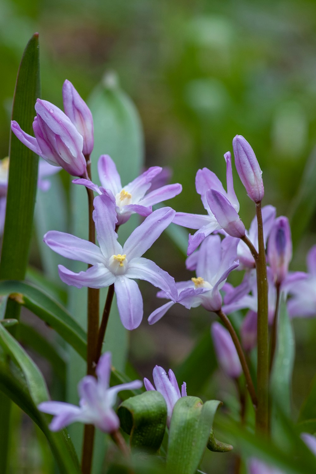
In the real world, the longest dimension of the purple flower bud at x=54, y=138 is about 0.8 inches.
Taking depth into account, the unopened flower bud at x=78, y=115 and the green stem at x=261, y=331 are 2.8 inches apart.
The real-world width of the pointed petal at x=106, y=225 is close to 0.2 inches.
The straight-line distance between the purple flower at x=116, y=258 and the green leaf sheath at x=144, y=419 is 1.6 inches.
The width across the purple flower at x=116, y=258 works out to 1.3 inches.
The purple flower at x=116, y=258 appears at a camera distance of 7.1 inches.
